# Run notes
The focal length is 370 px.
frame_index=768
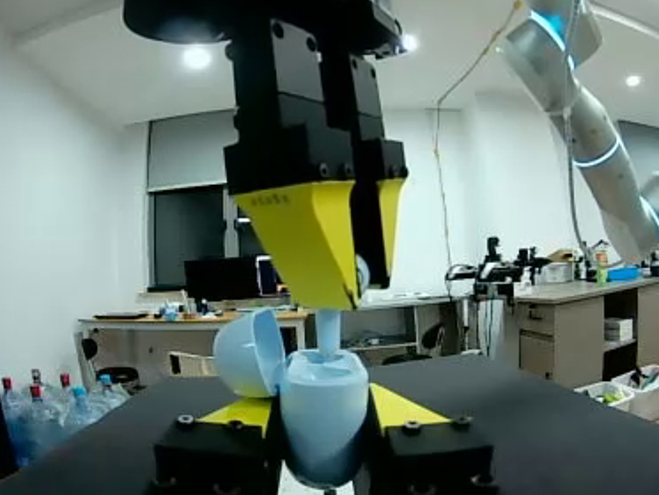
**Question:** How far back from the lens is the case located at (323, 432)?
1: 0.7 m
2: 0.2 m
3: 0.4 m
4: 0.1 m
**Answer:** 4: 0.1 m

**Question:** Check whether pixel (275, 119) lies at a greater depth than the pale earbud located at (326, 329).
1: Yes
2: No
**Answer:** 2: No

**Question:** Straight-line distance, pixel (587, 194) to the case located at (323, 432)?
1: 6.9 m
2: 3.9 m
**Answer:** 2: 3.9 m

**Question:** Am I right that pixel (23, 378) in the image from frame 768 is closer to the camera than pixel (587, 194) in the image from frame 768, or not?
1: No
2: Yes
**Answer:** 2: Yes

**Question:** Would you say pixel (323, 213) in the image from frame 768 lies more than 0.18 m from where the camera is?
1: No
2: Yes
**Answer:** 1: No

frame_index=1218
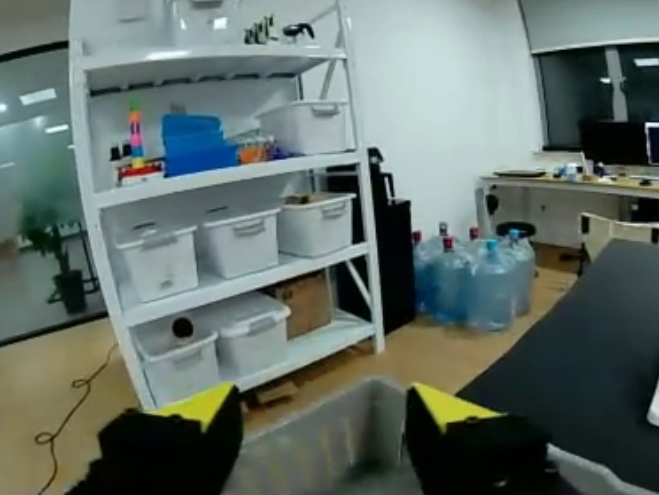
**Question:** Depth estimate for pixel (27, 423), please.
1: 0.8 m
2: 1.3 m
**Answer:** 2: 1.3 m

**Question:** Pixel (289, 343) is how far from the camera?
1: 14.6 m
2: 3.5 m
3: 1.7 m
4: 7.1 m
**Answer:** 3: 1.7 m

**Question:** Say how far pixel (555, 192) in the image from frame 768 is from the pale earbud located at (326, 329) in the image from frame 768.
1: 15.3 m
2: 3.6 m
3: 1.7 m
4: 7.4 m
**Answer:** 2: 3.6 m

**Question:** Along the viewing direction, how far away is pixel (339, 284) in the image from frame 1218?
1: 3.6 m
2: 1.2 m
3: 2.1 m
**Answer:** 3: 2.1 m

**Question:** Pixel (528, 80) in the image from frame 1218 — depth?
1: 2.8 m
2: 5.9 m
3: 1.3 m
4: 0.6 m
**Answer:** 1: 2.8 m

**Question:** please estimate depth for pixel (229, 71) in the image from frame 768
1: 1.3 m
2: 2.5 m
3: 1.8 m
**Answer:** 2: 2.5 m

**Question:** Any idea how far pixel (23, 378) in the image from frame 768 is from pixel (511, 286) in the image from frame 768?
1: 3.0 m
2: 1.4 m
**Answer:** 1: 3.0 m

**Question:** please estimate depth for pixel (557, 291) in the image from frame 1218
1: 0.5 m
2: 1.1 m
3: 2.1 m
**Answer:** 3: 2.1 m

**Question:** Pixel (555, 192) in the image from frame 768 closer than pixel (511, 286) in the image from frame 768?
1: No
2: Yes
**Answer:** 1: No

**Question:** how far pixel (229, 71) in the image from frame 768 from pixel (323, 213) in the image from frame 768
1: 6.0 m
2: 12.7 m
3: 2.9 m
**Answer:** 3: 2.9 m

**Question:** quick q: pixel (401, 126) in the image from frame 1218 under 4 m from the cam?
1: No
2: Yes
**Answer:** 2: Yes

